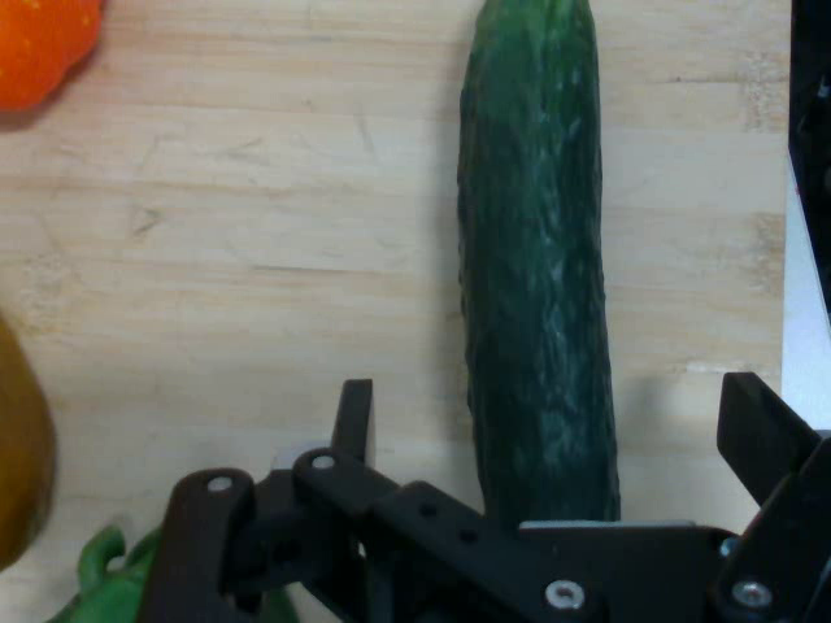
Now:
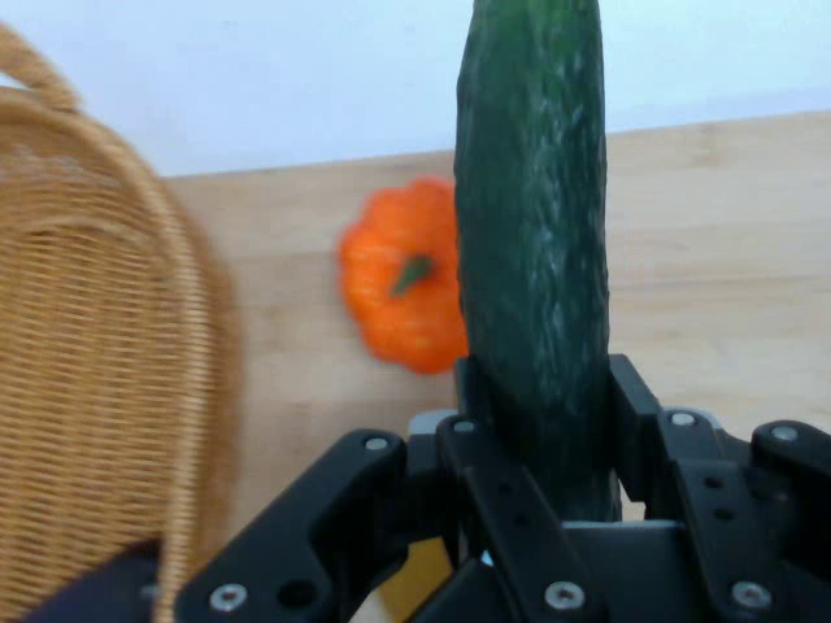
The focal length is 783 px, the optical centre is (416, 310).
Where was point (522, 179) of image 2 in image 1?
moved
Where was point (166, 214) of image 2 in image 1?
out of view
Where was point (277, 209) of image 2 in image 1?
out of view
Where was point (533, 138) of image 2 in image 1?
moved
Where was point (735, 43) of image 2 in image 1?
out of view
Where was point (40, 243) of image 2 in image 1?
out of view
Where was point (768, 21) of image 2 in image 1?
out of view
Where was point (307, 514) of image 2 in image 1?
on the gripper
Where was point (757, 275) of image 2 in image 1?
[442, 22]
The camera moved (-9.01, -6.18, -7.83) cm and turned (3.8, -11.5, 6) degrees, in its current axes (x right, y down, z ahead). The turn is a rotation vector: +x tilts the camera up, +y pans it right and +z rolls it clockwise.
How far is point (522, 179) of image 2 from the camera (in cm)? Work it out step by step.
Match in image 1: it moved, so can't triangulate
Depth ≈ 15.8 cm
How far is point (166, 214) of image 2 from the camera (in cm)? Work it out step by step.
Match in image 1: out of view, so can't triangulate
Depth ≈ 32.4 cm
